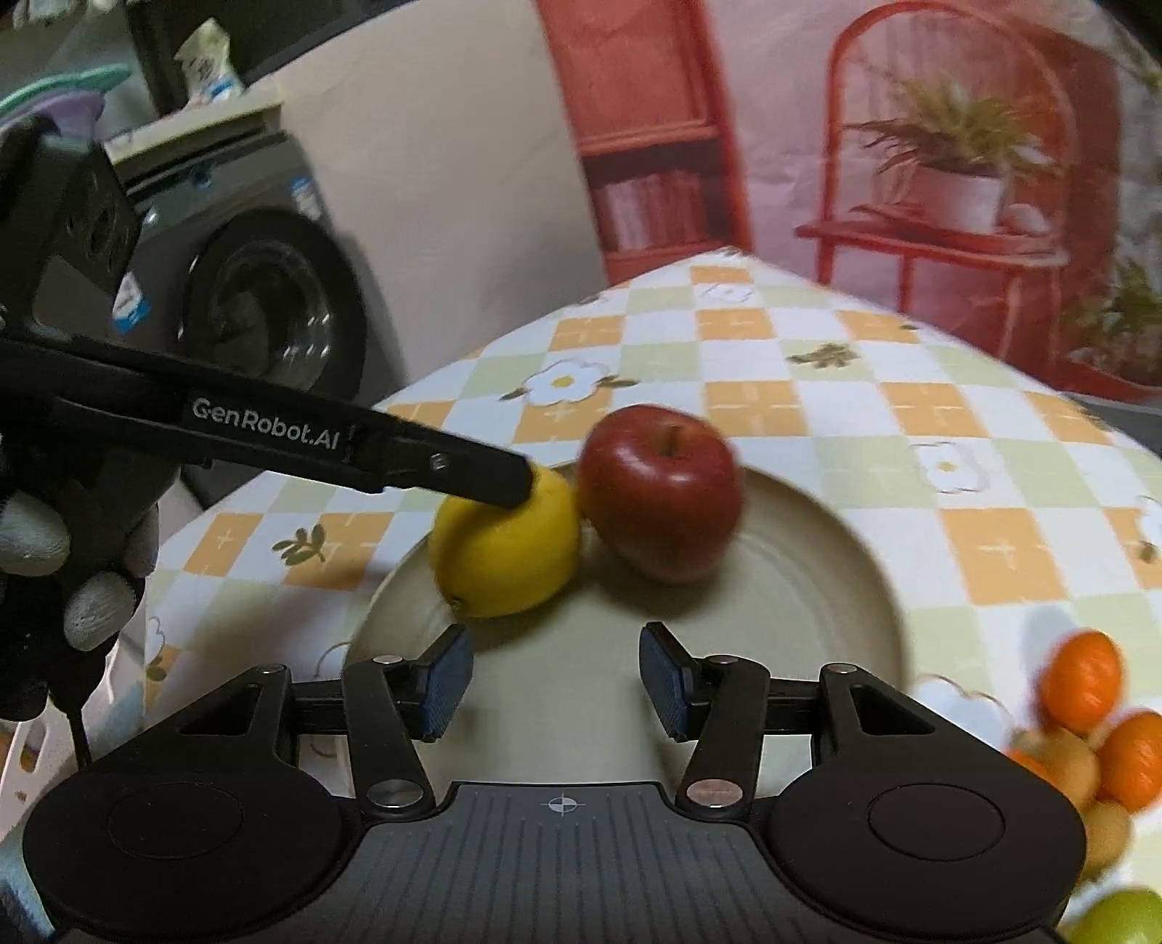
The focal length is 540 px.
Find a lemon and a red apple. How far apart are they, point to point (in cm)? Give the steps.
Lemon: at (498, 562), depth: about 18.5 cm
Red apple: at (659, 480), depth: about 17.9 cm
Difference in the image plane: about 6.1 cm
Depth difference = 18.5 - 17.9 = 0.6 cm
Total distance = sqrt(difference in the image plane^2 + depth difference^2) = sqrt(6.1^2 + 0.6^2) = 6.1 cm
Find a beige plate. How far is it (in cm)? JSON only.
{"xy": [554, 706], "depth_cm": 18.5}
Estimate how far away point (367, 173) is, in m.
0.956
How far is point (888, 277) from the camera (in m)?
0.614
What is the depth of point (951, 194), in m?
0.491
